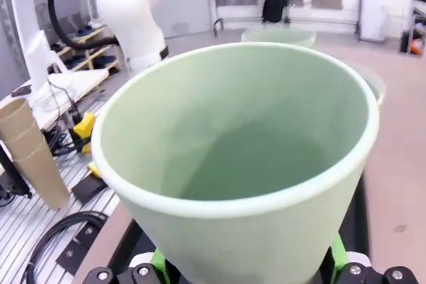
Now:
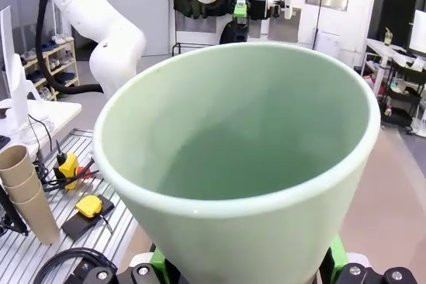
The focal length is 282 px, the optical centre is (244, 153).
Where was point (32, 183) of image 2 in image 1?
[31, 136]
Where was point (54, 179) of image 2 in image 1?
[70, 141]
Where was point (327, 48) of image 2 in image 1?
[374, 13]
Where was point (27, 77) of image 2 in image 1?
[65, 62]
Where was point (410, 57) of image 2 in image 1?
out of view
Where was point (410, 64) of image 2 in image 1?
out of view
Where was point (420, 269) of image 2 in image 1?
out of view
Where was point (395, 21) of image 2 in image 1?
out of view
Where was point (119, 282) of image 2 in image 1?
on the gripper
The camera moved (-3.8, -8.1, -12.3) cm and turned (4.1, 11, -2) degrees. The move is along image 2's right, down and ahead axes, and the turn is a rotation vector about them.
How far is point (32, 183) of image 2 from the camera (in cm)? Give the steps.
Match in image 1: (31, 136)
Lens distortion: too large to triangulate
Depth ≈ 46.6 cm
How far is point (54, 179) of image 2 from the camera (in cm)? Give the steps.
Match in image 1: (70, 141)
Lens distortion: too large to triangulate
Depth ≈ 69.3 cm
